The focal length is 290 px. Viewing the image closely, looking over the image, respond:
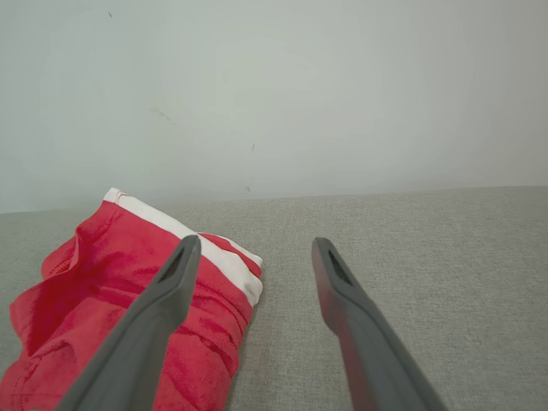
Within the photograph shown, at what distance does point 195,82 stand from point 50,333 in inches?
15.63

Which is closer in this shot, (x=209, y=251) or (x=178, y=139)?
(x=209, y=251)

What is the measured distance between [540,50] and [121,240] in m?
0.546

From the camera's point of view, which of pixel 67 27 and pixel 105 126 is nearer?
pixel 67 27

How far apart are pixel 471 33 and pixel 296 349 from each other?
0.439 metres

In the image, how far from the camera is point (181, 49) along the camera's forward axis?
42.9 centimetres

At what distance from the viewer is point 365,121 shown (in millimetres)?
464

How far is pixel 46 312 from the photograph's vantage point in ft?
0.616

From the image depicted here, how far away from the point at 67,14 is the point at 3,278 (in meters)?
0.399

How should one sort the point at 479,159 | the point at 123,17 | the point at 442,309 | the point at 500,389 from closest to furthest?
the point at 500,389, the point at 442,309, the point at 123,17, the point at 479,159

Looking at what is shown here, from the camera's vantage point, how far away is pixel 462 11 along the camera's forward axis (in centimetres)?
36.1

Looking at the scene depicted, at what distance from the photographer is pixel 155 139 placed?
1.736 ft

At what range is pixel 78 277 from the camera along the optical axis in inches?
8.27

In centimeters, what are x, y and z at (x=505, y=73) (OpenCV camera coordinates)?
(31.7, -18.1, 39.7)

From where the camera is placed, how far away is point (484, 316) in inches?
8.22

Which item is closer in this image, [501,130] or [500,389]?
[500,389]

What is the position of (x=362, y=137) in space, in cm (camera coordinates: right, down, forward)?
(14.4, -11.2, 48.1)

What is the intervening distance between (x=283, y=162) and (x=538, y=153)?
1.335 feet

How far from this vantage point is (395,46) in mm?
394

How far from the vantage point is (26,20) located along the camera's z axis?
1.390 ft

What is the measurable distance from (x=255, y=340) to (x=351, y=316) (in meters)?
0.151

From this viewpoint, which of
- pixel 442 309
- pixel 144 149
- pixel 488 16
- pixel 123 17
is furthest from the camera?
pixel 144 149

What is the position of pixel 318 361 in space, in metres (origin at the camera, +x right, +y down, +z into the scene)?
(0.029, 0.105, 0.194)
